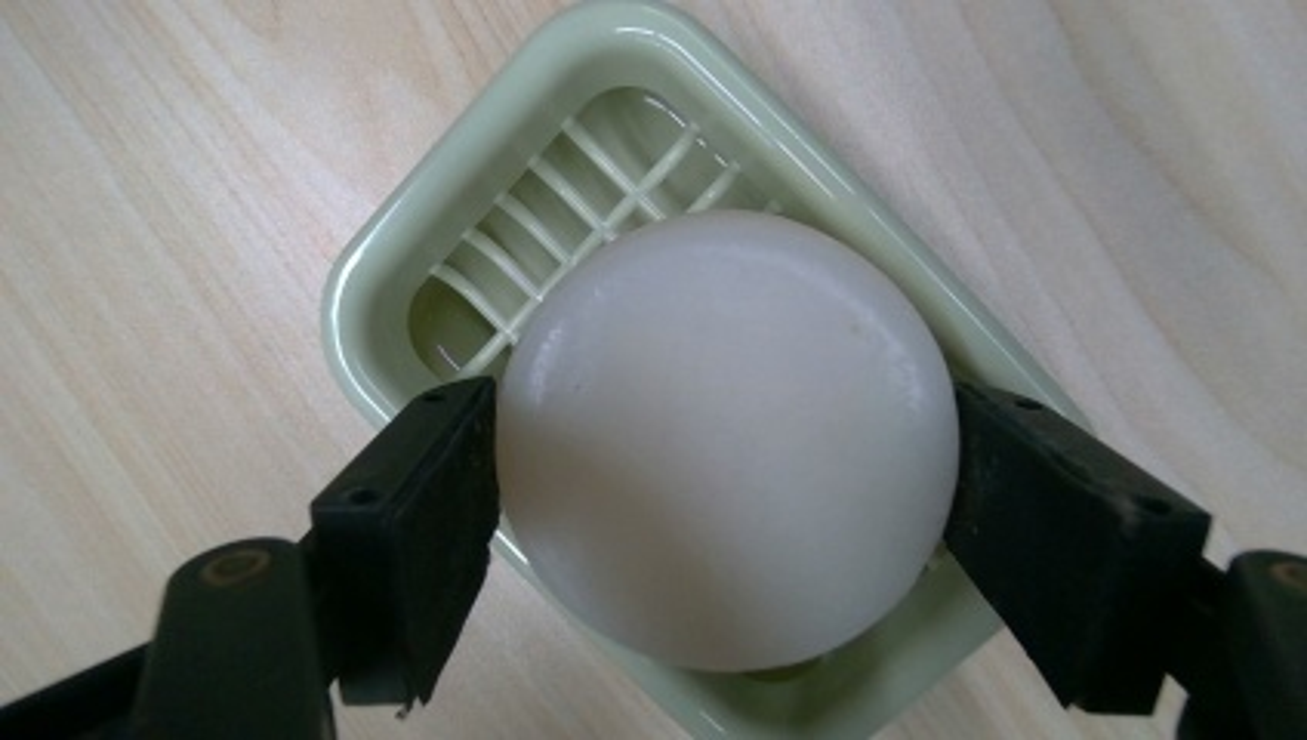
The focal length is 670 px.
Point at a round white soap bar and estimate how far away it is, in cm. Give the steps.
Position in the image: (729, 414)
Endpoints: (497, 442), (957, 442)
Size in pixels = 957 - 497 = 460 px
Actual size ≈ 5.4 cm
Depth = focal length · actual size / size in pixels = 670 · 5.4 / 460 = 7.9 cm
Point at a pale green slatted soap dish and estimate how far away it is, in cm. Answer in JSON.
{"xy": [624, 131], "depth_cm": 12.0}
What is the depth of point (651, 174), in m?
0.12
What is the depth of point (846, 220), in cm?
10.7
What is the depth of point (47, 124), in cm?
14.9
